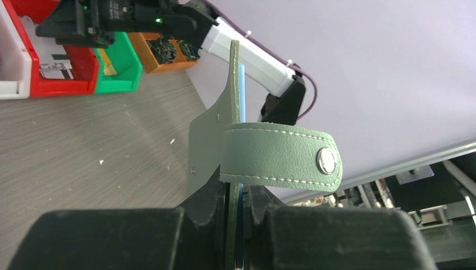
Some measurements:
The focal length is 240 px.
- The white bin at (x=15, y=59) sideways from the fingers: how far?
- Left by 13.5 inches.
- Along the approach direction, how far must the gripper still advance to reach the white bin?
- Approximately 9.8 inches.
